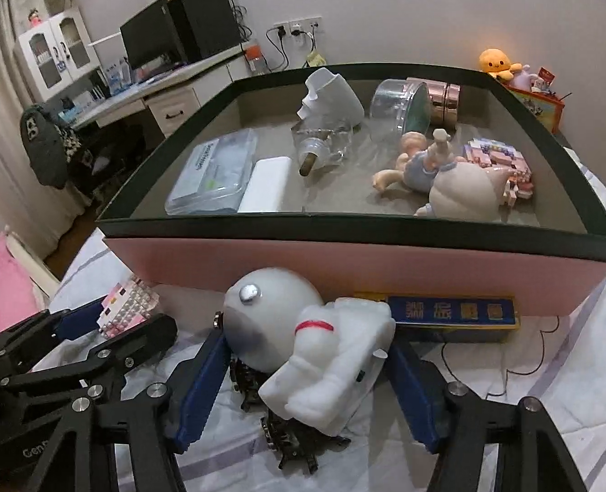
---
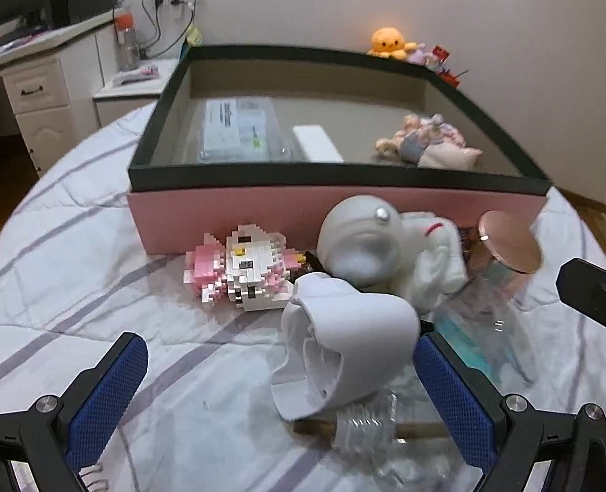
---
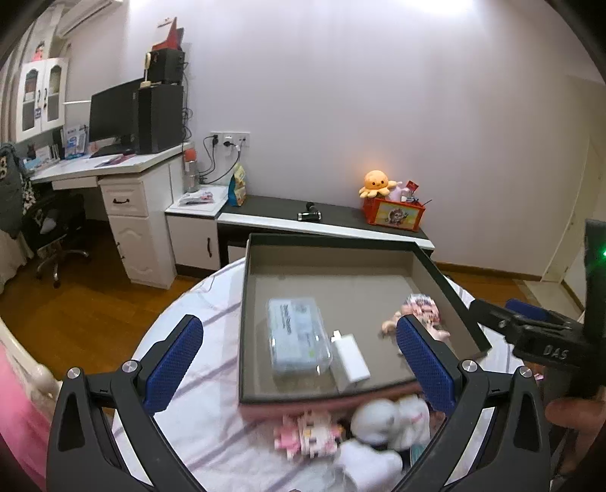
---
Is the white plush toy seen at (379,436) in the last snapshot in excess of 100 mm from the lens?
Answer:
Yes.
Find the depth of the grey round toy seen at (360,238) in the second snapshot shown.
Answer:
The distance from the camera to the grey round toy seen at (360,238) in the second snapshot shown is 137 mm.
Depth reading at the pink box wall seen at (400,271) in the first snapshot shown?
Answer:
The picture puts the pink box wall seen at (400,271) in the first snapshot shown at a depth of 103 mm.
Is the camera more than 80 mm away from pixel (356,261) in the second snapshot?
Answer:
Yes.
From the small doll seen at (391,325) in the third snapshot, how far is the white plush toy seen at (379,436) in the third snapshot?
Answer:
Going straight from the small doll seen at (391,325) in the third snapshot to the white plush toy seen at (379,436) in the third snapshot covers 148 mm.
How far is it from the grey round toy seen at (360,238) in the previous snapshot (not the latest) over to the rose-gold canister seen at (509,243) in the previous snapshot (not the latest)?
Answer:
The grey round toy seen at (360,238) in the previous snapshot (not the latest) and the rose-gold canister seen at (509,243) in the previous snapshot (not the latest) sit about 85 mm from each other.
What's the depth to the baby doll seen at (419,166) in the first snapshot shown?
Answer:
The distance between the lens and the baby doll seen at (419,166) in the first snapshot shown is 144 mm.
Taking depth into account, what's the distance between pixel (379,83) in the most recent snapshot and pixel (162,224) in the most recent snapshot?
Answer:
The vector from pixel (379,83) in the most recent snapshot to pixel (162,224) in the most recent snapshot has a length of 1401 mm.
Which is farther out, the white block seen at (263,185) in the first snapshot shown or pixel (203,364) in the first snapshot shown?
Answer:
Of the white block seen at (263,185) in the first snapshot shown and pixel (203,364) in the first snapshot shown, the one with the larger depth is the white block seen at (263,185) in the first snapshot shown.
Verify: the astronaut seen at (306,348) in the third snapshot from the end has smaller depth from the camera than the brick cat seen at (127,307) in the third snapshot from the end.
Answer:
Yes.
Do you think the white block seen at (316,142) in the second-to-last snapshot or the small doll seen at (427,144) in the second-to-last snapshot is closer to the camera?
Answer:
Of the white block seen at (316,142) in the second-to-last snapshot and the small doll seen at (427,144) in the second-to-last snapshot, nearest the camera position is the white block.
